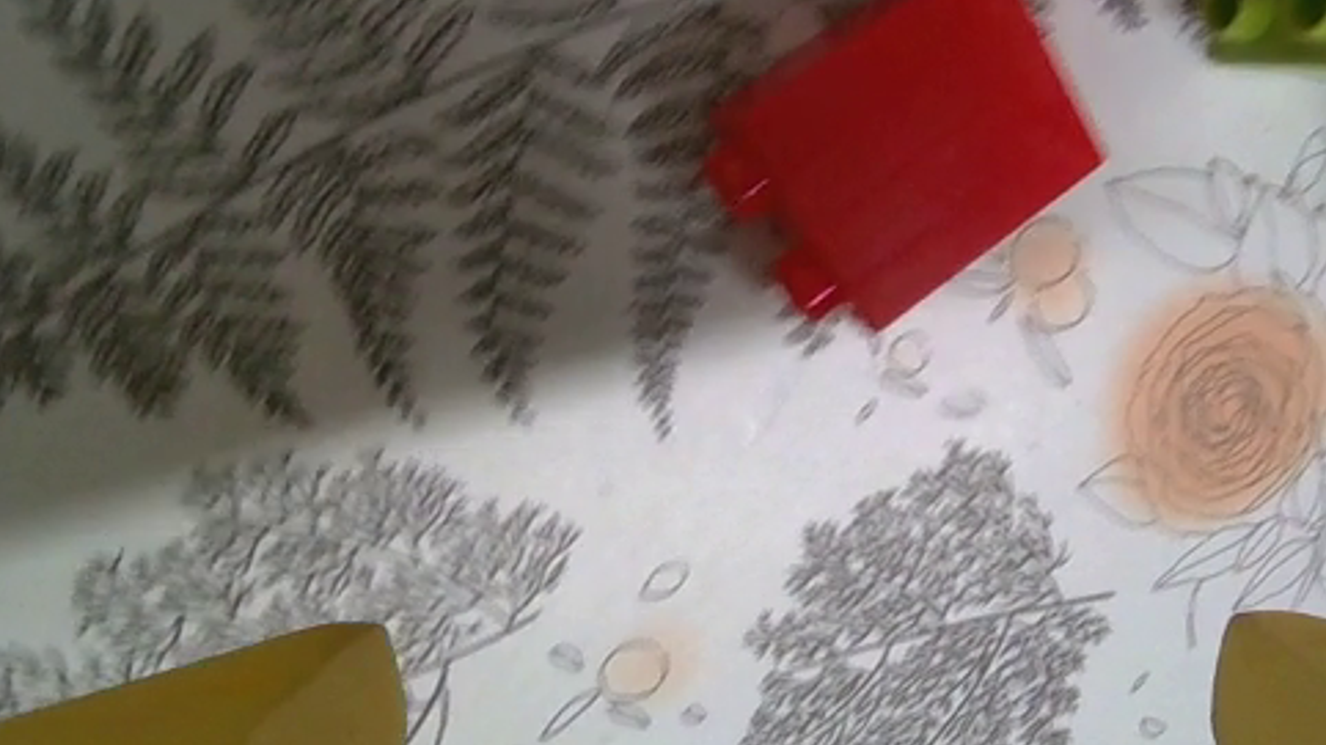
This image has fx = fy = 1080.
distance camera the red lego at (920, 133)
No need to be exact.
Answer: The camera is 5 inches from the red lego at (920, 133).
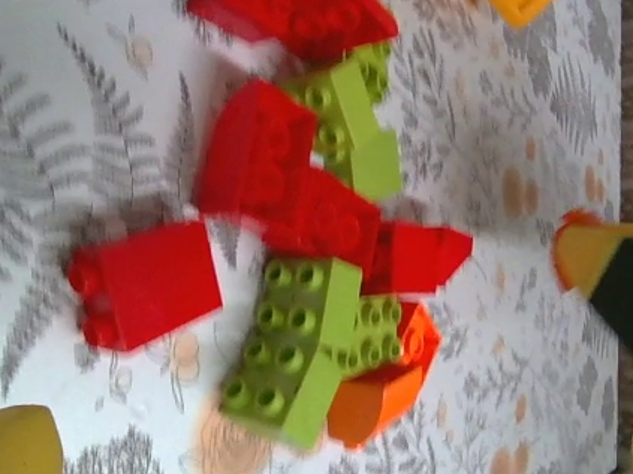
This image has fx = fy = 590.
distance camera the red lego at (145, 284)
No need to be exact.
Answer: The camera is 7 inches from the red lego at (145, 284).
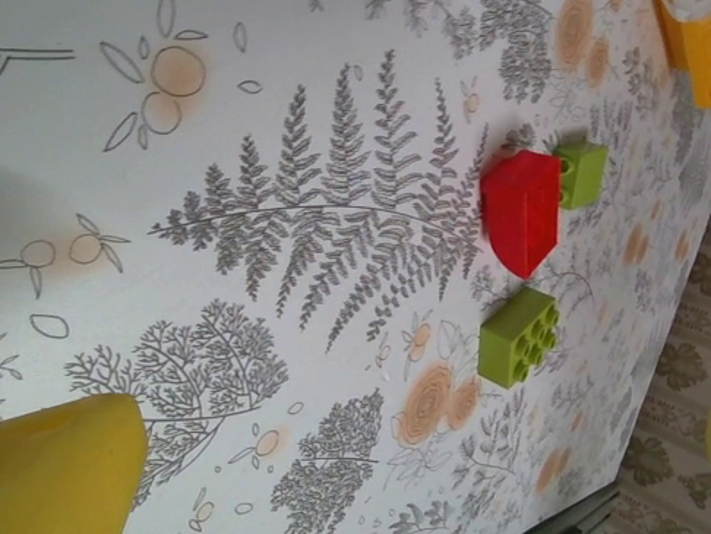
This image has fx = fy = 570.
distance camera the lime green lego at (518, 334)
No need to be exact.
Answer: The camera is 11 inches from the lime green lego at (518, 334).
